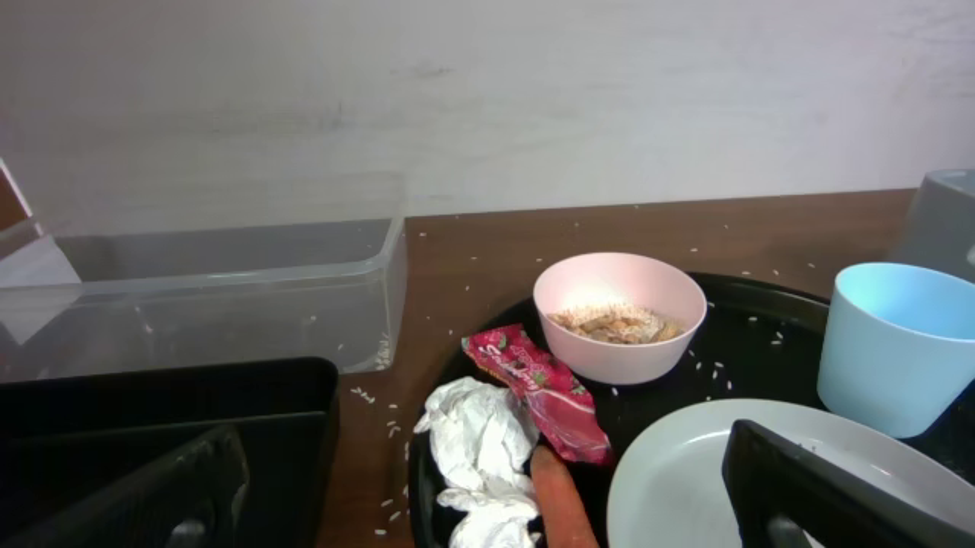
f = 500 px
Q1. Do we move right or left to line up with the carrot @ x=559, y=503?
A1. right

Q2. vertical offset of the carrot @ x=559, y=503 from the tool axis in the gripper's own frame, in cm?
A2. down 14.1

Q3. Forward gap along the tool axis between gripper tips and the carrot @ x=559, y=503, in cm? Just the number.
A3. 10.2

